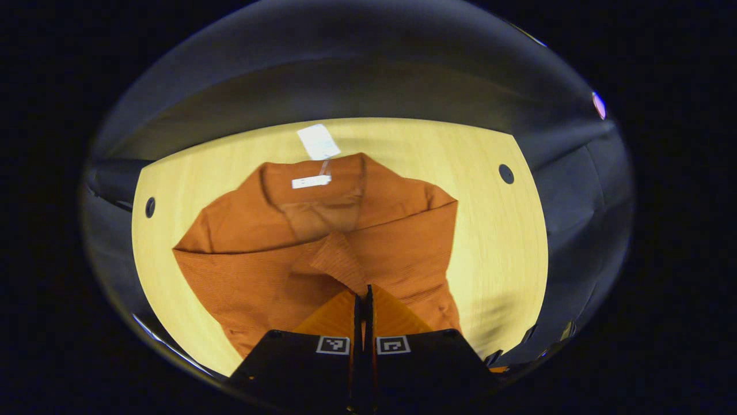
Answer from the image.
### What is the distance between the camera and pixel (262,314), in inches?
7.0 inches.

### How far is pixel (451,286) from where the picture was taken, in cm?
23.5 centimetres.

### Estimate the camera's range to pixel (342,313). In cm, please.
9.5 centimetres.

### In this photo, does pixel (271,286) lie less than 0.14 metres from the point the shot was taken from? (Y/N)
N.

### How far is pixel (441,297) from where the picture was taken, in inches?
8.6 inches.

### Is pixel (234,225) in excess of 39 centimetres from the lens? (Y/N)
N.

